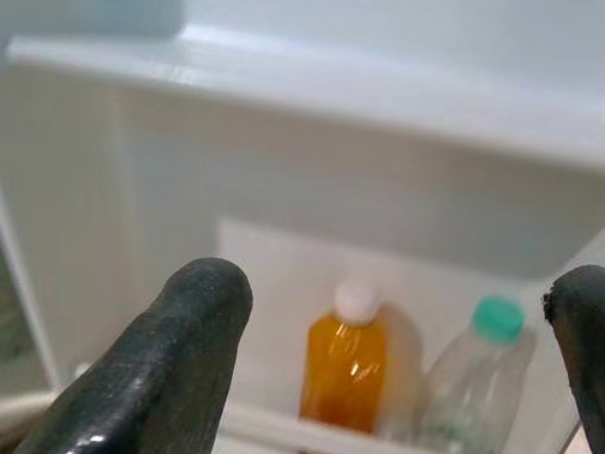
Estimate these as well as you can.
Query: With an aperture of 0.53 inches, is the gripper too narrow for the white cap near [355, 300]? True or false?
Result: True
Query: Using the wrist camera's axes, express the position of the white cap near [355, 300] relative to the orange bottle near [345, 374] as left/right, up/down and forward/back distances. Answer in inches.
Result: Right 0.3 inches, up 2.0 inches and back 0.7 inches
